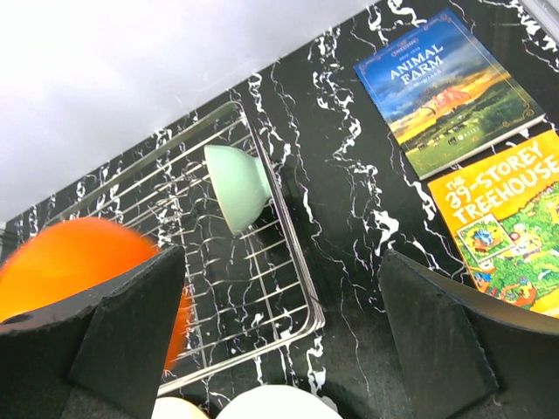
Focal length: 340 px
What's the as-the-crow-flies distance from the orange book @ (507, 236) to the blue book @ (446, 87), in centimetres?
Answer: 20.5 centimetres
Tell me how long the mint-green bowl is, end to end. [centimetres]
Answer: 9.8 centimetres
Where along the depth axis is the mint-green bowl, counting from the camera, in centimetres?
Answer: 39.5 centimetres
